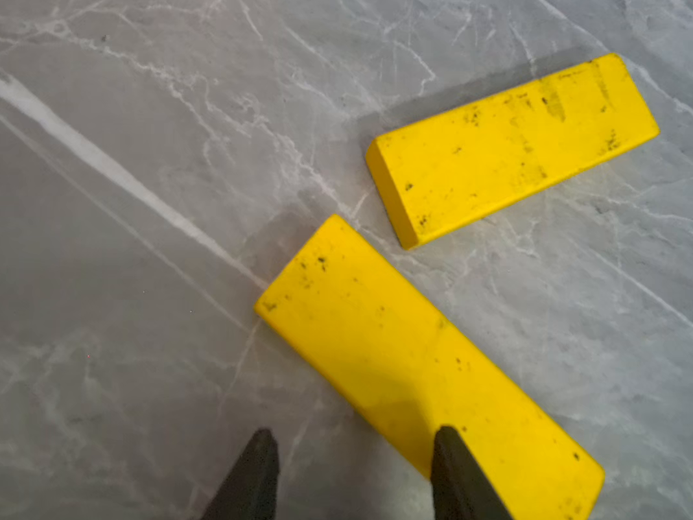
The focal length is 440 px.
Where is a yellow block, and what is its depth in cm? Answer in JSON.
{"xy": [343, 307], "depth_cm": 10.4}
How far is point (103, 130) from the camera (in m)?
0.118
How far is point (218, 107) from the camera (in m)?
0.126
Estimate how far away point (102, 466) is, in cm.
9.9
